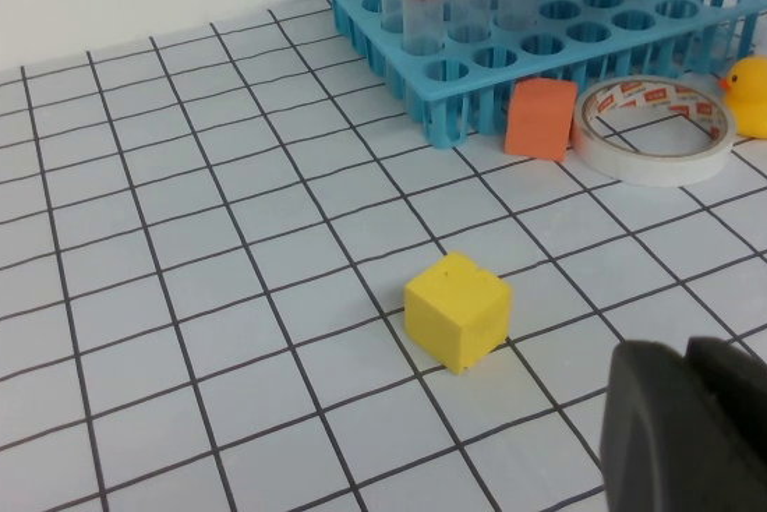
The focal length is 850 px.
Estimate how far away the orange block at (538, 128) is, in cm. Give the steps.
Actual size ~ 4.7 cm
Endpoints: (534, 156), (546, 79)
Apparent size = sqrt((546 - 534)**2 + (156 - 79)**2) = 78 px
Depth = focal length * actual size / apparent size = 850 * 4.7 / 78 = 51.2 cm
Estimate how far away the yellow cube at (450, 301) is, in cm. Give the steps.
Actual size ~ 4.9 cm
Endpoints: (422, 273), (495, 346)
Apparent size = sqrt((495 - 422)**2 + (346 - 273)**2) = 103 px
Depth = focal length * actual size / apparent size = 850 * 4.9 / 103 = 40.4 cm
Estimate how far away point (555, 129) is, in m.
0.500
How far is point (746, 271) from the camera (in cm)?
43.3
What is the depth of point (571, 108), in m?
0.494
